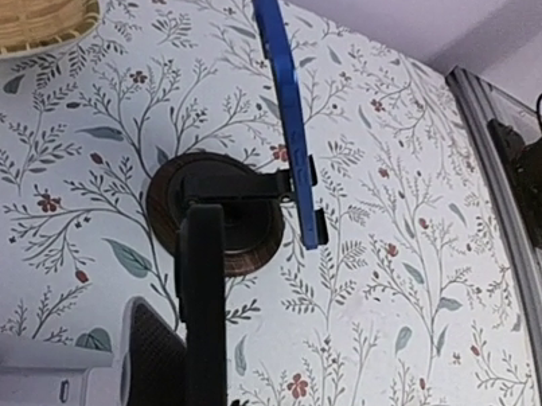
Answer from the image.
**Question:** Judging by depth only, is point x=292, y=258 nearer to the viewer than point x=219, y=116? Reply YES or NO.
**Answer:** YES.

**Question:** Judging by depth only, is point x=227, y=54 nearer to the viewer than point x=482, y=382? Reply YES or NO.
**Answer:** NO.

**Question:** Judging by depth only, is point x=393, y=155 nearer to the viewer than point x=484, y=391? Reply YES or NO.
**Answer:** NO.

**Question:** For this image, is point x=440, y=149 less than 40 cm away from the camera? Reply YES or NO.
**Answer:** NO.

